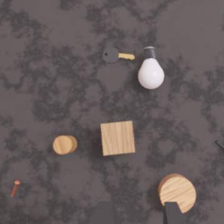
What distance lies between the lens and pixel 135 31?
352 mm

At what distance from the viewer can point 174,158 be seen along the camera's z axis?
33.1 centimetres

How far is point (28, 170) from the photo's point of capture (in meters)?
0.347

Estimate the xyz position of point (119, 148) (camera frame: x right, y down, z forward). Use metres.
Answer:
(0.010, 0.045, 0.301)

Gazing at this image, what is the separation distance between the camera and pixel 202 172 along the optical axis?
0.326 m

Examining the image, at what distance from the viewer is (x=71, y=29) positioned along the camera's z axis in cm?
36.0

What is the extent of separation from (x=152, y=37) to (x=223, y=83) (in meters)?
0.121

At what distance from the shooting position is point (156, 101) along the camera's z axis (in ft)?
1.116

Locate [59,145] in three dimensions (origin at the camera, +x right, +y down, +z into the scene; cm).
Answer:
(-6.5, 4.1, 31.6)

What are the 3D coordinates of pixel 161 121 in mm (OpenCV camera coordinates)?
(69, 13, 337)

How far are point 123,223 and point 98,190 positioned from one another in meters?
0.055

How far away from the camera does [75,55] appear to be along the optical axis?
356mm

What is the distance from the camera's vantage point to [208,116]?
33.2 centimetres

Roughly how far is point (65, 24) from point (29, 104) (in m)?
0.124

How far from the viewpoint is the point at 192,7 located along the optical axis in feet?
1.142
